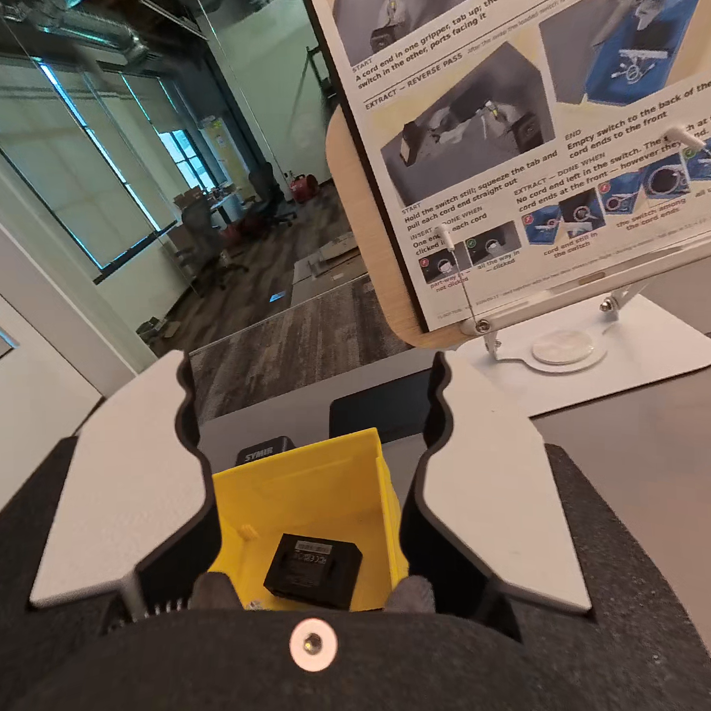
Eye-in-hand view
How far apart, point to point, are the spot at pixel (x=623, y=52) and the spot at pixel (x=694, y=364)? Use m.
0.28 m
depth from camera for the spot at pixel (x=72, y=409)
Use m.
2.77 m
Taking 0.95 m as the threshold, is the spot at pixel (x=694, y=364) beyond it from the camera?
no
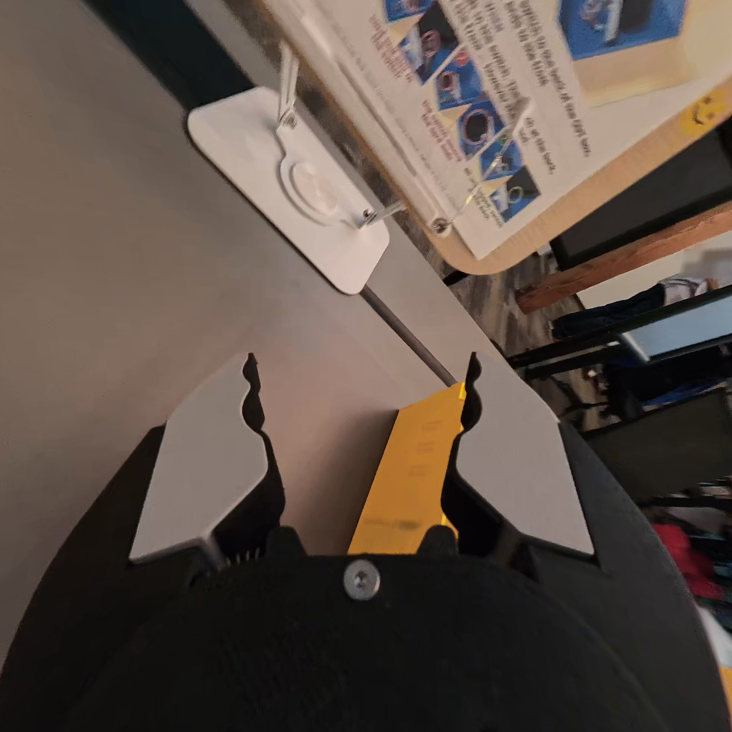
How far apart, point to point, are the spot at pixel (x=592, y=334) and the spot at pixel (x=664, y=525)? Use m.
3.25 m
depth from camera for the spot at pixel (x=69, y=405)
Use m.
0.18 m
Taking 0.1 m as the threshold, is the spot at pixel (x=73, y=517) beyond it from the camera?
yes
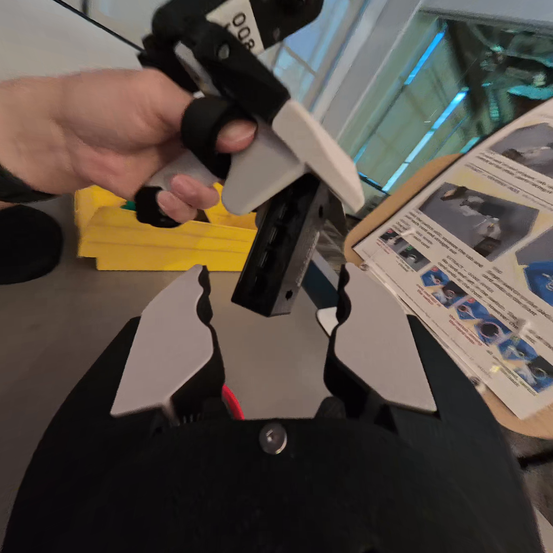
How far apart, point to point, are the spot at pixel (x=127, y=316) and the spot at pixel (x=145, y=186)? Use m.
0.17 m
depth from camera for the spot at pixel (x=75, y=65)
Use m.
1.78 m
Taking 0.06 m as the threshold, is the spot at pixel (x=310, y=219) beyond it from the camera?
yes
